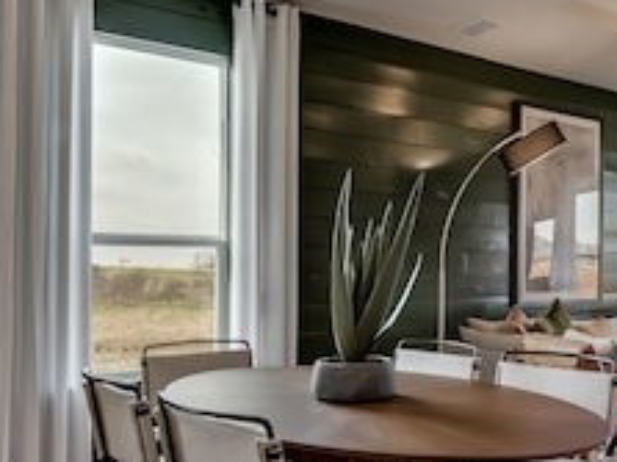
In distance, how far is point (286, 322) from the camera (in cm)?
411

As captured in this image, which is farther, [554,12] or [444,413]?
[554,12]

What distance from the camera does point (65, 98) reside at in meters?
3.61

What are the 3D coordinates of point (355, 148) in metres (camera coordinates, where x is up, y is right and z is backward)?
(0.49, 0.31, -4.56)

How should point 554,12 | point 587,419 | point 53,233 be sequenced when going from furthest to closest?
point 554,12
point 53,233
point 587,419

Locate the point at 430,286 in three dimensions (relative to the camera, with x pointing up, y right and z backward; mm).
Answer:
(-377, 832, -4883)

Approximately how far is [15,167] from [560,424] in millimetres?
2626

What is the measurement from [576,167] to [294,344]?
116 inches

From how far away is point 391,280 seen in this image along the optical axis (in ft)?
7.39

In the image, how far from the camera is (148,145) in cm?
398

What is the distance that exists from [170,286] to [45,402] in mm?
833

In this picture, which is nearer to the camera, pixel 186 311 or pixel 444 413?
pixel 444 413

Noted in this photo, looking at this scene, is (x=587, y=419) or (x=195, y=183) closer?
(x=587, y=419)

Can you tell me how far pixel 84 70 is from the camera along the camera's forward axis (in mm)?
3650

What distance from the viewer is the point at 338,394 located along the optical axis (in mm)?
2195

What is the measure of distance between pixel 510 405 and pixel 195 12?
2.82m

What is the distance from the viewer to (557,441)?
64.0 inches

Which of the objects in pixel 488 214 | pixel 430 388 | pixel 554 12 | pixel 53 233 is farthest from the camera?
pixel 488 214

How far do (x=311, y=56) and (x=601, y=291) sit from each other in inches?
121

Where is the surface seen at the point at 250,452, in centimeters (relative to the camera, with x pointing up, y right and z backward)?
(-47, -11, -157)

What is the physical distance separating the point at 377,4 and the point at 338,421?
2.96 m

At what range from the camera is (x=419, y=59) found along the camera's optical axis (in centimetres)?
491

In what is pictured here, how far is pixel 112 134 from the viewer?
3878 millimetres
